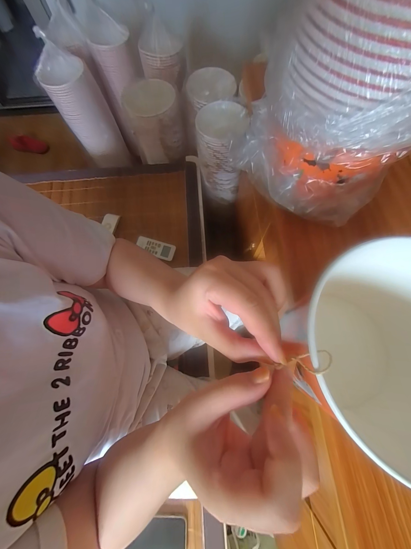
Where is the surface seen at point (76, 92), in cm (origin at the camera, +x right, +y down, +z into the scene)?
(-47.1, -66.6, 75.5)

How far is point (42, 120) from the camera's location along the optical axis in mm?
1449

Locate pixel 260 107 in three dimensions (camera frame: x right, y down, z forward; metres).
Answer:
(0.067, -0.202, 0.251)

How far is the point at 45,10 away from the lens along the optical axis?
1.04m

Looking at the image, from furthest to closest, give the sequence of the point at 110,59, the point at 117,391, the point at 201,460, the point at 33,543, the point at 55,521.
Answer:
1. the point at 110,59
2. the point at 117,391
3. the point at 55,521
4. the point at 33,543
5. the point at 201,460

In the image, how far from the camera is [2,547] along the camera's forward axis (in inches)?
6.48

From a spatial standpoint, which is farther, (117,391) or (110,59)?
(110,59)

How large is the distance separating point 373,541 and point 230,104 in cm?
89.7

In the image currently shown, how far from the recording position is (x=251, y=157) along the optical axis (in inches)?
12.32

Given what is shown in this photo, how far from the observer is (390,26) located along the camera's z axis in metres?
0.13

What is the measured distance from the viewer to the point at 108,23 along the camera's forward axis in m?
0.81

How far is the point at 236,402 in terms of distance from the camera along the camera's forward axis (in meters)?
0.14

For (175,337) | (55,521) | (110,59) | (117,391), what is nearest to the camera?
(55,521)

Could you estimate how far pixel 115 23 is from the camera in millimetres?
785

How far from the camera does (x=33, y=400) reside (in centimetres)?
21.2

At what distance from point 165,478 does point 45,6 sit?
74.48 inches

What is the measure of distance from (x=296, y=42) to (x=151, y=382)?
0.53 metres

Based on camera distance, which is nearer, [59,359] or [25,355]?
[25,355]

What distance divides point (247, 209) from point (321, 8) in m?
0.75

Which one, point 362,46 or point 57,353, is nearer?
point 362,46

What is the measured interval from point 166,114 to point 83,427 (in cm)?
81.6

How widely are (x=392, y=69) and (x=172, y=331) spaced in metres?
0.47

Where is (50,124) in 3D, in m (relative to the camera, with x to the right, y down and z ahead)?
(-1.088, -1.053, 1.451)
